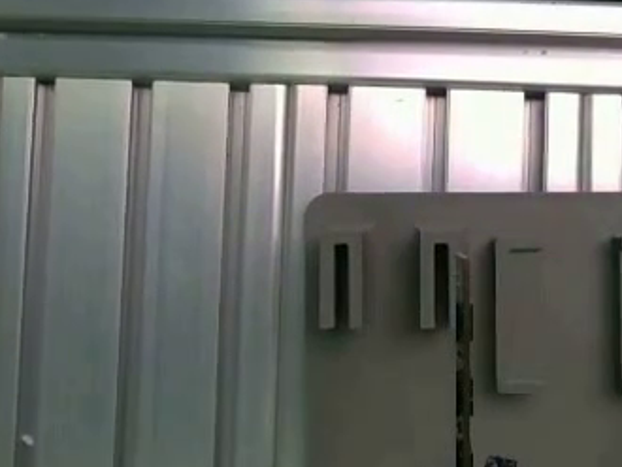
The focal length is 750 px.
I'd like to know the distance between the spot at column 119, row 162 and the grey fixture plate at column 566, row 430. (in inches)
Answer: approx. 8.0in
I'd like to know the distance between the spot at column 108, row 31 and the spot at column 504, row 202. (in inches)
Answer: approx. 6.8in
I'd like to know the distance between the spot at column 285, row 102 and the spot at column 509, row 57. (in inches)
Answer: approx. 3.6in
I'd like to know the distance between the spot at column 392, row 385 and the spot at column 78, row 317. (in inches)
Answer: approx. 5.0in
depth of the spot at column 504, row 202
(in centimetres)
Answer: approx. 28.3cm
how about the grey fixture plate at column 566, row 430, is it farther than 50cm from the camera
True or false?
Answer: false
